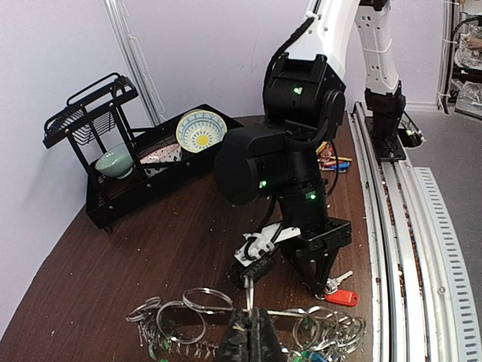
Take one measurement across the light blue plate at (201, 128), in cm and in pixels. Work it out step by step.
True size: about 12.0 cm
Edges: (178, 140), (221, 118)
Size in pixels = sqrt((221 - 178)^2 + (140 - 118)^2) = 48 px
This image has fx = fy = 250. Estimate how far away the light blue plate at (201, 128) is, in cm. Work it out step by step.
Depth = focal length * true size / size in pixels = 250 * 12.0 / 48 = 62.5 cm
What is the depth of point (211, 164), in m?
0.559
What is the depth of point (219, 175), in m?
0.250
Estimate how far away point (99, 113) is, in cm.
38.4
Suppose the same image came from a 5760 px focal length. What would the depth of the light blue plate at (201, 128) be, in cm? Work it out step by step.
Depth = focal length * true size / size in pixels = 5760 * 12.0 / 48 = 1440.0 cm
